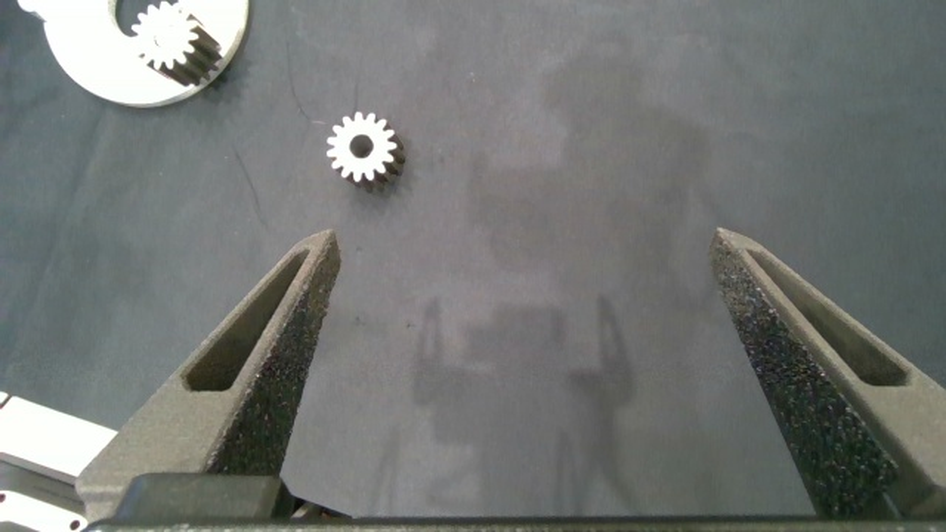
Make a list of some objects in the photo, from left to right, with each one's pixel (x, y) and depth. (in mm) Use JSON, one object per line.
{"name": "metal gear", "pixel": [172, 42], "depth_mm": 286}
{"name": "metal gear", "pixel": [367, 152], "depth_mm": 296}

